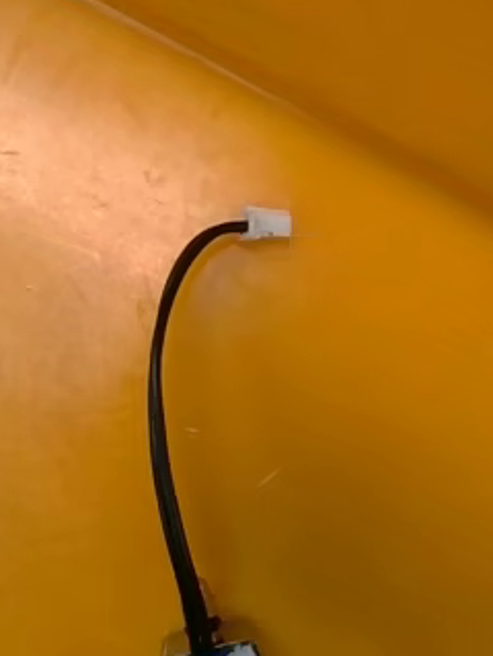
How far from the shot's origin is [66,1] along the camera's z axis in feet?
0.468

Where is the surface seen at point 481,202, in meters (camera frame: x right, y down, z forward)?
(0.041, -0.022, 0.141)

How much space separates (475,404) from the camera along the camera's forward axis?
0.459 feet

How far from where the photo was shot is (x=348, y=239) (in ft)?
0.464

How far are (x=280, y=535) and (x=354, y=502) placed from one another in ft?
0.045

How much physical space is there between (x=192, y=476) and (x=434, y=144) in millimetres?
68

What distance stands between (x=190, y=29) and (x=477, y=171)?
0.176 ft

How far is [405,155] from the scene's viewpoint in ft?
0.457

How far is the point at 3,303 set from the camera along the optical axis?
0.453ft

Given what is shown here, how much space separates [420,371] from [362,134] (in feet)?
0.137

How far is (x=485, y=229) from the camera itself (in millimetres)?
142

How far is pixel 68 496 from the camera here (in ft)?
0.446

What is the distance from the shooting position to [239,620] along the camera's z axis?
0.445 feet

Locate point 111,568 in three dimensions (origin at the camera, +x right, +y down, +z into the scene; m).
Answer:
(-0.023, 0.041, 0.135)

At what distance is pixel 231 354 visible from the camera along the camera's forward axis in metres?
0.139

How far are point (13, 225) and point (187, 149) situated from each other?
33mm

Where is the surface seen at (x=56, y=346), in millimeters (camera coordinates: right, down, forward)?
(-32, 3, 138)

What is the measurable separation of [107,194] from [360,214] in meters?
0.044
